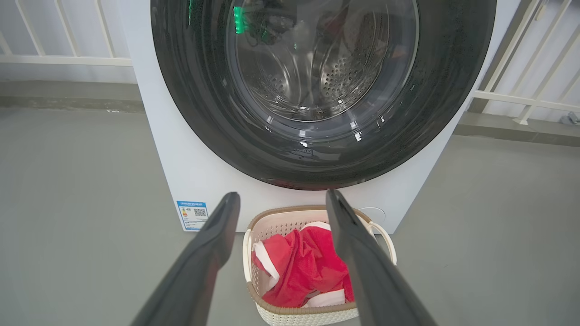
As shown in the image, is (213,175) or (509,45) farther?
(509,45)

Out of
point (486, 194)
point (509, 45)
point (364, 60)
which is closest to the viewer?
point (364, 60)

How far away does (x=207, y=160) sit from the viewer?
0.417m

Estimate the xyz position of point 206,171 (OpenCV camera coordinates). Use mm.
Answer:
(-164, 29, 434)

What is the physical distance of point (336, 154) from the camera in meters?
0.400

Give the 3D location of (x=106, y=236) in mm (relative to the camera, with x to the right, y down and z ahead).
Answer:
(-449, 194, 522)

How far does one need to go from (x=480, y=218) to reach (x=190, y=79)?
866mm

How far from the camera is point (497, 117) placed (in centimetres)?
119.1

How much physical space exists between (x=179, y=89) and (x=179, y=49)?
0.054m

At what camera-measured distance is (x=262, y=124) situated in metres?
0.386

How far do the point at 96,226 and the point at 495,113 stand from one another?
180.3 cm

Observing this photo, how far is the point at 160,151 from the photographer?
0.400 meters

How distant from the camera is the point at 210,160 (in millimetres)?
418

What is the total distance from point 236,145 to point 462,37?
36.1cm

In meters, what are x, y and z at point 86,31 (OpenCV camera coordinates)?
(-0.825, -0.512, 0.846)

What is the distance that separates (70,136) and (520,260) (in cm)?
147.8

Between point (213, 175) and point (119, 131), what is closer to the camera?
point (213, 175)

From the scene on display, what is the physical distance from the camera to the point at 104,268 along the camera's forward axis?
463 millimetres

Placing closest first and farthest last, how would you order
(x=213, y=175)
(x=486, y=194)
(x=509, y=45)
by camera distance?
(x=213, y=175) < (x=486, y=194) < (x=509, y=45)

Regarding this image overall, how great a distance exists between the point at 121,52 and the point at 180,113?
2.750 ft

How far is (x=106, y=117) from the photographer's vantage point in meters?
0.888

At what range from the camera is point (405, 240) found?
0.581 metres
